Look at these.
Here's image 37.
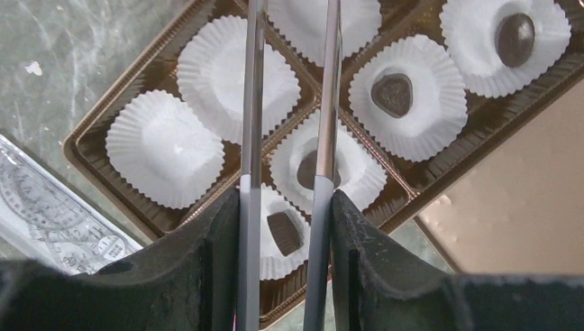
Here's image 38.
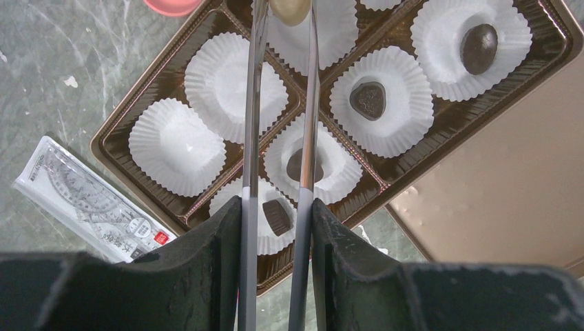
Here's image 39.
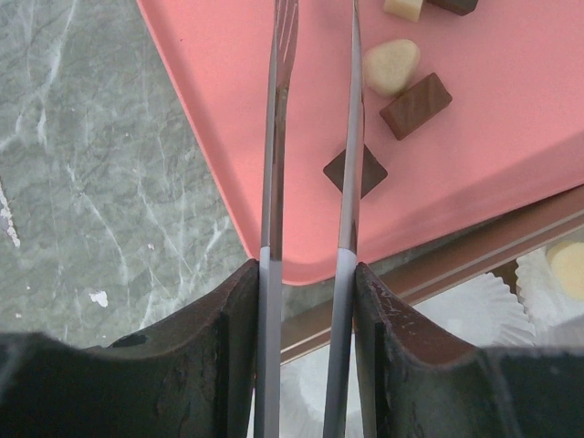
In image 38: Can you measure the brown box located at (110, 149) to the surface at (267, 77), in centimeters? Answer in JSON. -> {"value_cm": 14.8}
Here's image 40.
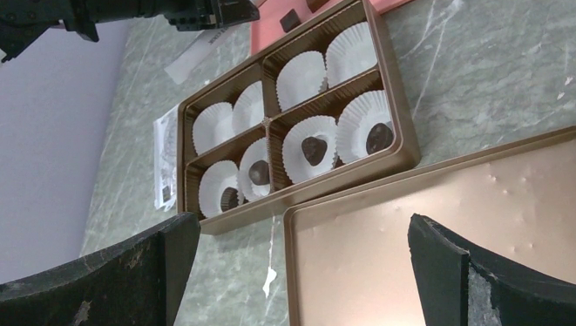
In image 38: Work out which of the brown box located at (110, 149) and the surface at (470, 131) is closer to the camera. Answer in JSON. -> {"value": "surface at (470, 131)"}
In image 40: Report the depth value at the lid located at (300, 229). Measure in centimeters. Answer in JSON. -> {"value_cm": 45.2}
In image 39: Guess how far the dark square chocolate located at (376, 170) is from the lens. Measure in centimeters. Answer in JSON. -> {"value_cm": 21.6}
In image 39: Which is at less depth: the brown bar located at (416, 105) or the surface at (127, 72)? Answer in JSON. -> {"value": "brown bar located at (416, 105)"}
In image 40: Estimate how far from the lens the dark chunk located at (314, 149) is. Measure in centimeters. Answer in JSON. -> {"value_cm": 46.0}
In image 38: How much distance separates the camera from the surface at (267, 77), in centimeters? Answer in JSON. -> {"value_cm": 24.8}
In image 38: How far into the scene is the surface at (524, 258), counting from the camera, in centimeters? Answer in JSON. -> {"value_cm": 30.1}
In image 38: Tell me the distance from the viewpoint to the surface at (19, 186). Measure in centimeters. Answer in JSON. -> {"value_cm": 32.6}
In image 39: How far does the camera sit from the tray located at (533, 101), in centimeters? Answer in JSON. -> {"value_cm": 21.1}
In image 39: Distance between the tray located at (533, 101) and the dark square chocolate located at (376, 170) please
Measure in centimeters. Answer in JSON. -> {"value_cm": 9.8}
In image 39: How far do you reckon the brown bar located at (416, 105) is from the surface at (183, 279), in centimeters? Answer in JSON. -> {"value_cm": 18.1}
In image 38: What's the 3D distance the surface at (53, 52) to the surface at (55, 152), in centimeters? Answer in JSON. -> {"value_cm": 9.9}
